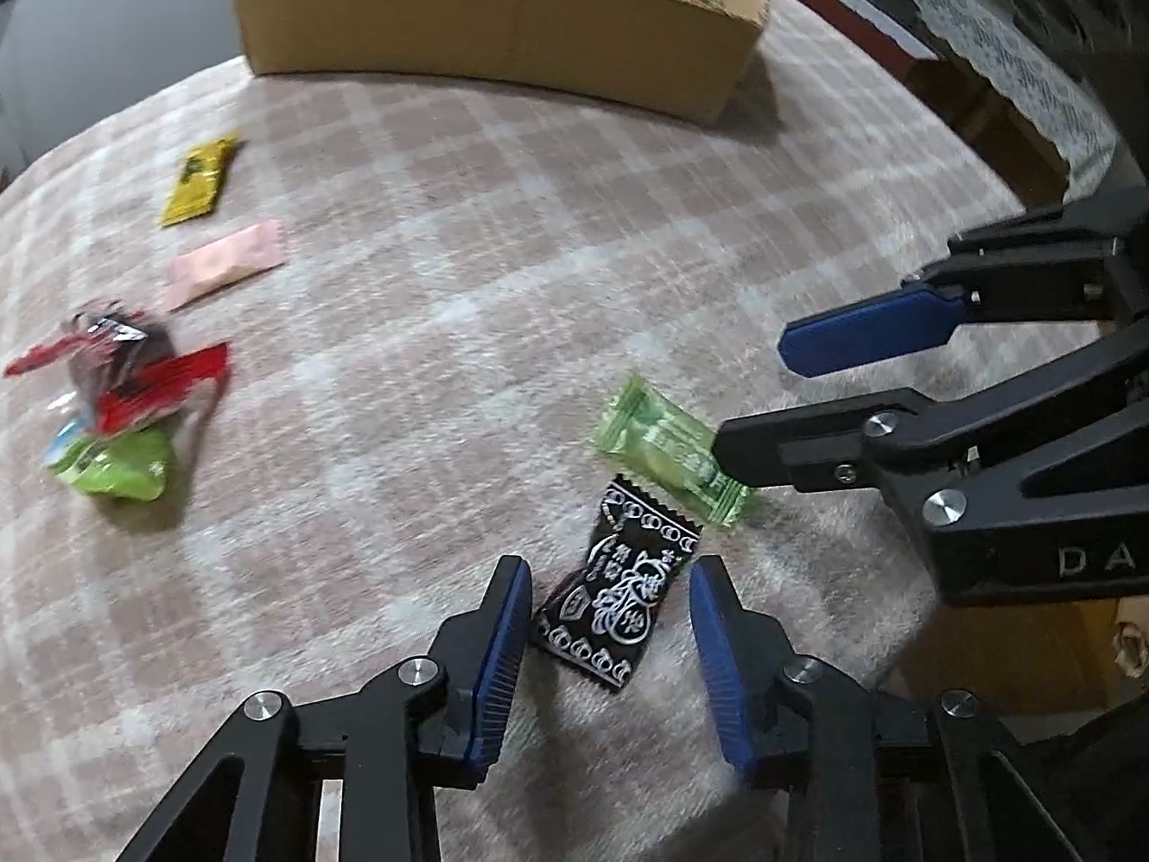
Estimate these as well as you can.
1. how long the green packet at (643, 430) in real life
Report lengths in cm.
4.8 cm
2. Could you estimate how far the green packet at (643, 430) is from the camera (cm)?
15.0 cm
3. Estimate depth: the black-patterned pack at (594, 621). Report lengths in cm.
12.5 cm
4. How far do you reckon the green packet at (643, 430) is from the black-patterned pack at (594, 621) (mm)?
55 mm
